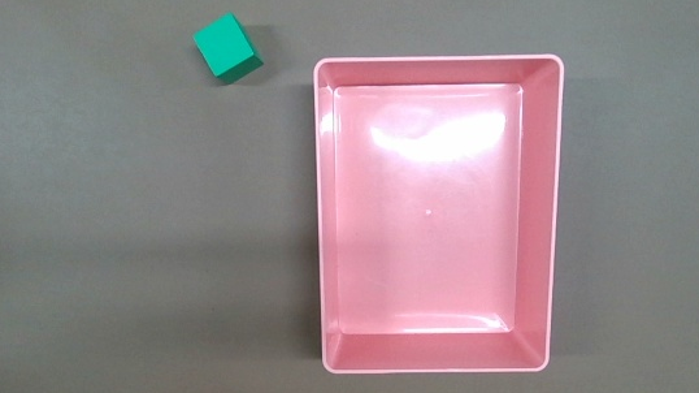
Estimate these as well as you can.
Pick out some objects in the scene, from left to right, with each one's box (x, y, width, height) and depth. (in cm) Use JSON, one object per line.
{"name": "green cube", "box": [194, 13, 68, 70], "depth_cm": 52.8}
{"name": "pink plastic tray", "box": [314, 56, 250, 317], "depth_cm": 59.4}

